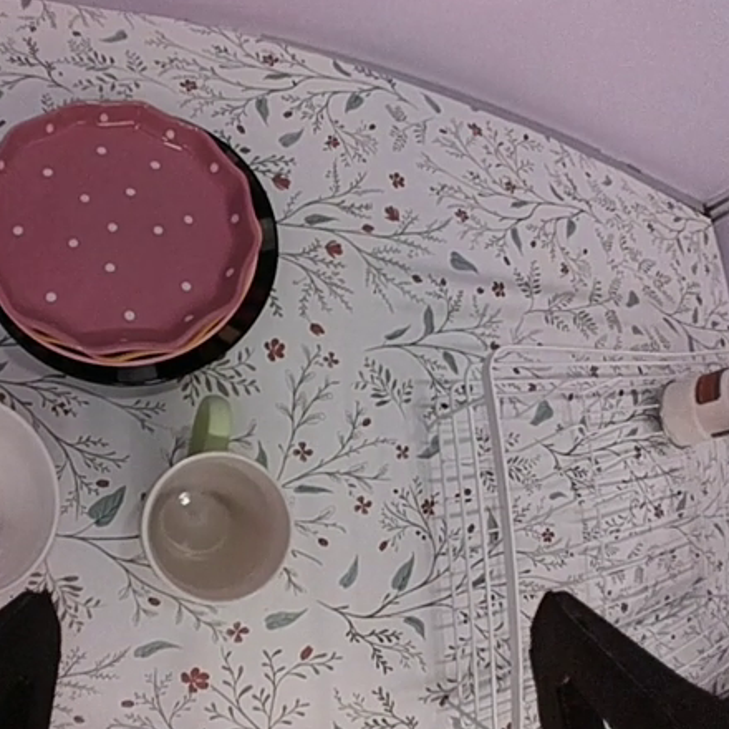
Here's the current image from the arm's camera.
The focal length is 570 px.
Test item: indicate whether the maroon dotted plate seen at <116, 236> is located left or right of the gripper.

left

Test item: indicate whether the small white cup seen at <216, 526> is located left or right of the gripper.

left

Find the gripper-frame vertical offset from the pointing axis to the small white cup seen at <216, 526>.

down: 14.3 centimetres

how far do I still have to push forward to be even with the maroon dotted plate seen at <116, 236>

29.0 centimetres

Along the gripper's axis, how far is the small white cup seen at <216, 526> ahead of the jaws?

17.7 centimetres

